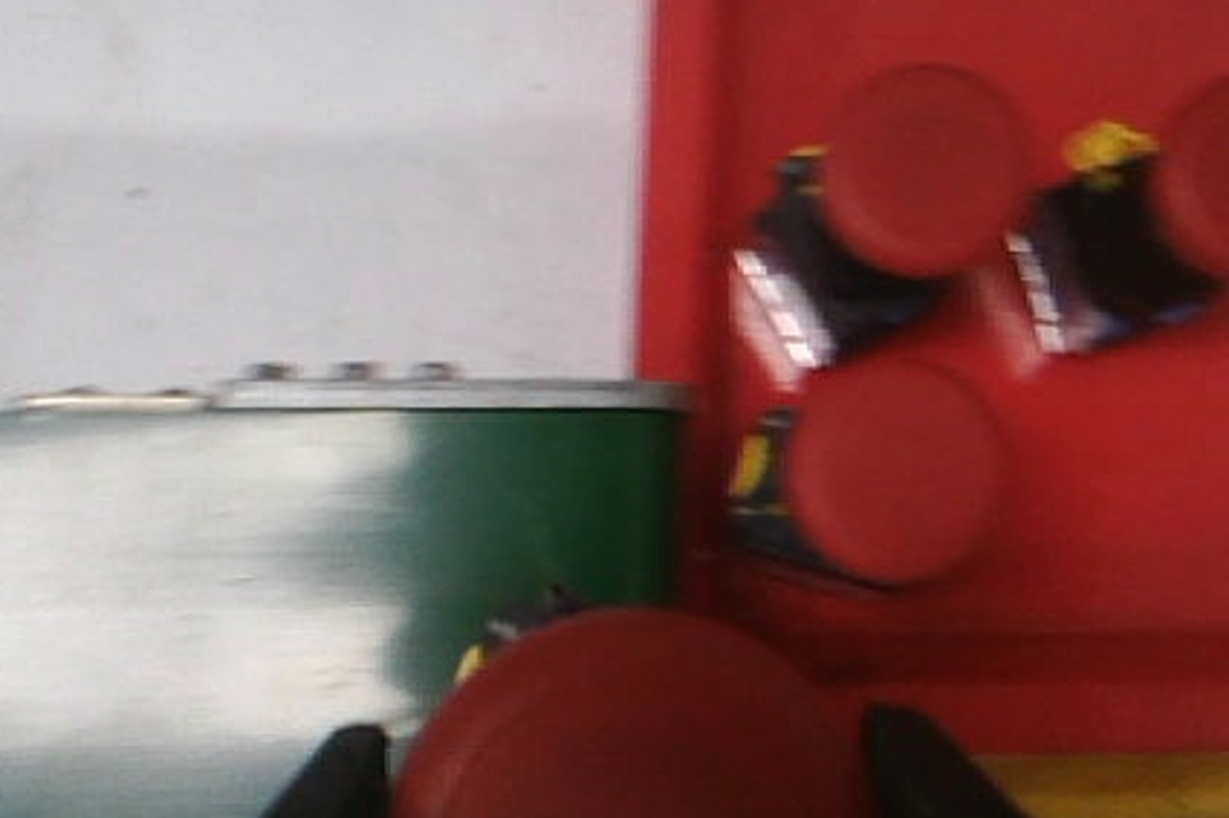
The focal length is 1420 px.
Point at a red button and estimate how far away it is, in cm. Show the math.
Position in the image: (926, 177)
Opposite edges: (926, 65), (926, 276)
Size in the image = 276 - 65 = 211 px
Actual size: about 3.7 cm
Depth = focal length * actual size / size in the image = 1420 * 3.7 / 211 = 24.9 cm
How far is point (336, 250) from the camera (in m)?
0.315
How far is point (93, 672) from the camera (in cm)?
22.9
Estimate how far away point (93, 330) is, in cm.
30.8
